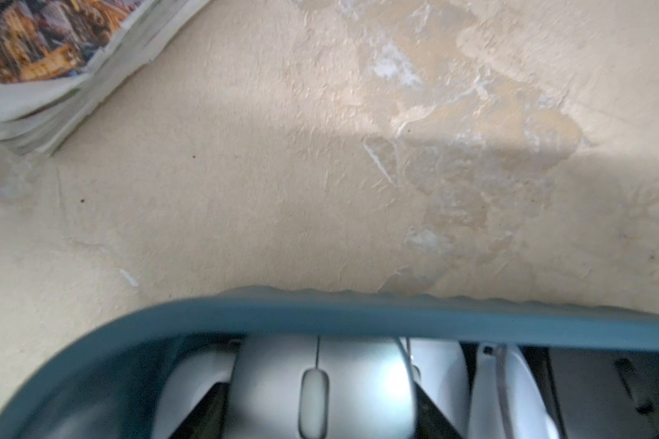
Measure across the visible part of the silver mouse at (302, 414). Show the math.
Real span ≈ 4.7 cm
Edges: (226, 414), (416, 414)
Apparent span = 416 - 226 = 190 px
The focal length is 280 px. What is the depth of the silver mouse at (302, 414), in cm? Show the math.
Depth = focal length × real span / apparent span = 280 × 4.7 / 190 = 6.9 cm
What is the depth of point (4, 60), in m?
0.082
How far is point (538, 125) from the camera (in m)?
0.107
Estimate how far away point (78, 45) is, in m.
0.086
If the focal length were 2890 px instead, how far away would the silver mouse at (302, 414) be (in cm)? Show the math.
Depth = focal length × real span / apparent span = 2890 × 4.7 / 190 = 71.5 cm
